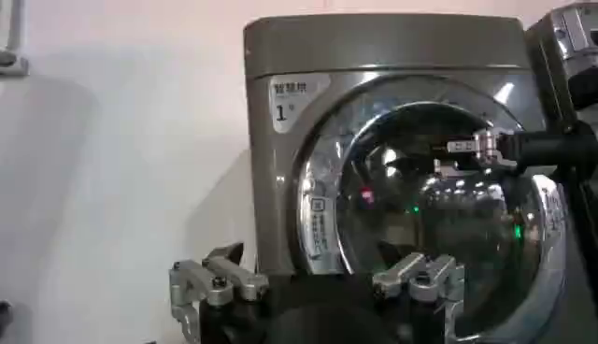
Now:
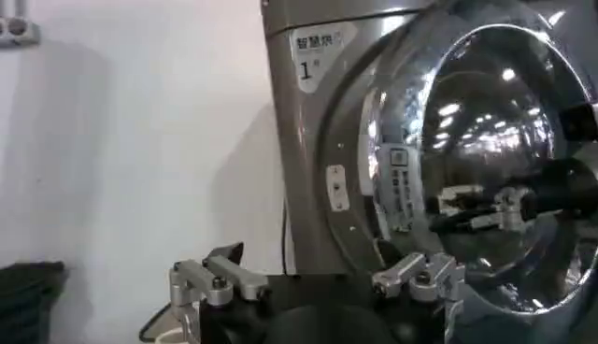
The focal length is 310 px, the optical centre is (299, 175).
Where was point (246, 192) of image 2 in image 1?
[219, 233]
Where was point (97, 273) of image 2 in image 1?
[46, 317]
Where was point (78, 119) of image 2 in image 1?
[54, 150]
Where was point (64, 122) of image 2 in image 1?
[37, 153]
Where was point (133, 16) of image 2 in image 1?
[124, 58]
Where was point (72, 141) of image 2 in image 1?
[43, 172]
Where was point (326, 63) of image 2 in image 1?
[300, 107]
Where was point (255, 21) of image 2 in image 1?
[242, 71]
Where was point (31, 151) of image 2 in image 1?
out of view
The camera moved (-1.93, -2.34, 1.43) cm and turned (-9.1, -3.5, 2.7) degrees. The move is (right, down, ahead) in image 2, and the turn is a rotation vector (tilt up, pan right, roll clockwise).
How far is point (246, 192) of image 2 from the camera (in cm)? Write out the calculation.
Same point in image 1: (219, 233)
Lens distortion: small
With the camera's turn undone = (219, 233) rotated by (9.1, 3.5, -2.7) degrees = (242, 186)
Shift in y = 186 - 192 = -6 px, too small to triangulate
Depth ≈ 134.4 cm
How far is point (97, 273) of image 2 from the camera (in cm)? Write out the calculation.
Same point in image 1: (46, 317)
Lens distortion: small
With the camera's turn undone = (46, 317) rotated by (9.1, 3.5, -2.7) degrees = (94, 266)
Shift in y = 266 - 273 = -7 px, too small to triangulate
Depth ≈ 127.6 cm
